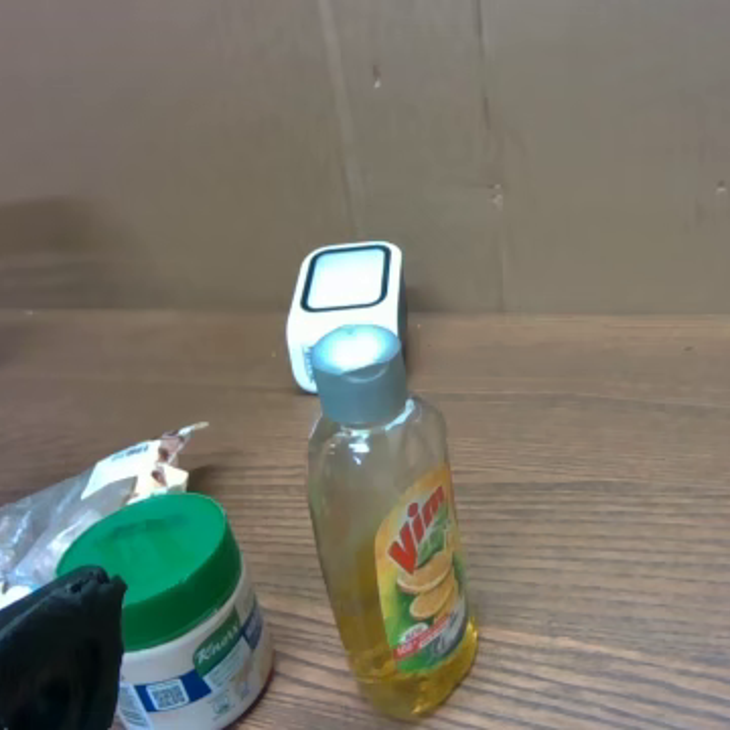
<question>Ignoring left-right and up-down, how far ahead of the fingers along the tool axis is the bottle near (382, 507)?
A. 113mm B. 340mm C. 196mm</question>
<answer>A.</answer>
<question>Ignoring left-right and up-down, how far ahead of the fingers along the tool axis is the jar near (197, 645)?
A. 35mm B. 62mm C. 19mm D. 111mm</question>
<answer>D.</answer>
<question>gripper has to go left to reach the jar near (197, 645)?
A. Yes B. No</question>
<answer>A.</answer>
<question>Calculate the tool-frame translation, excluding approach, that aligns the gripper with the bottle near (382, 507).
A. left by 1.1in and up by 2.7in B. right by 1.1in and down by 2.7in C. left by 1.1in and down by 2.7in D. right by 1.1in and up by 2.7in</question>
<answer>C.</answer>
